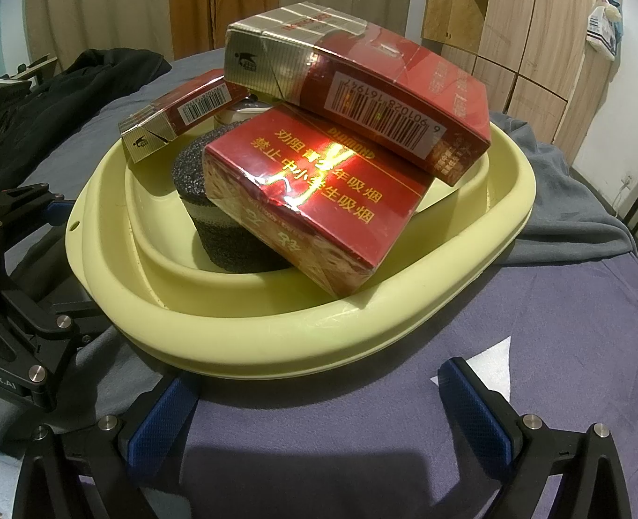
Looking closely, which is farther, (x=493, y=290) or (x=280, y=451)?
(x=493, y=290)

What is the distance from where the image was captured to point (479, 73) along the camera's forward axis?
137.3 cm

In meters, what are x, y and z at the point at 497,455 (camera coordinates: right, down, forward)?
(0.052, 0.056, 0.058)

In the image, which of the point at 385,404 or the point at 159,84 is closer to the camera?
the point at 385,404

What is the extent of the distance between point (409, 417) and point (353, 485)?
0.038 m

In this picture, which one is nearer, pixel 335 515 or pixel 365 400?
pixel 335 515

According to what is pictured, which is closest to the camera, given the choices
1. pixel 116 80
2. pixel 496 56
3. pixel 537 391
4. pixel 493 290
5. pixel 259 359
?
pixel 259 359

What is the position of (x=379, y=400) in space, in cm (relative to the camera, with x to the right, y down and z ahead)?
(2.7, 6.2, 11.6)

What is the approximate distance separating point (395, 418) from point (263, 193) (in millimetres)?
105

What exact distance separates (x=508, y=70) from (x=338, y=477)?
77.63 inches

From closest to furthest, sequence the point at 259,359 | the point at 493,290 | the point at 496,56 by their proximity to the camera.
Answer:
the point at 259,359 < the point at 493,290 < the point at 496,56

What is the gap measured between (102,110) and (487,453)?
0.673 m

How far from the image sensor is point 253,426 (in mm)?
105

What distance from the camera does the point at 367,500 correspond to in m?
0.084

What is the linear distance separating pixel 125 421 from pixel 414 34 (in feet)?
3.711

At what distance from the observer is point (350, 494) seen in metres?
0.087

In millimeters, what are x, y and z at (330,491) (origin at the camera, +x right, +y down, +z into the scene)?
(5, 91, 88)

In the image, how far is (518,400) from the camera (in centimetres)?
11.1

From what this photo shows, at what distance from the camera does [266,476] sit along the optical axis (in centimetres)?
9.1

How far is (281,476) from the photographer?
0.092m

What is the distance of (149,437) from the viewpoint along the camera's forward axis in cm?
6.1

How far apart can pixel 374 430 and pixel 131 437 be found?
9.4cm

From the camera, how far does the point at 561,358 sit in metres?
0.120
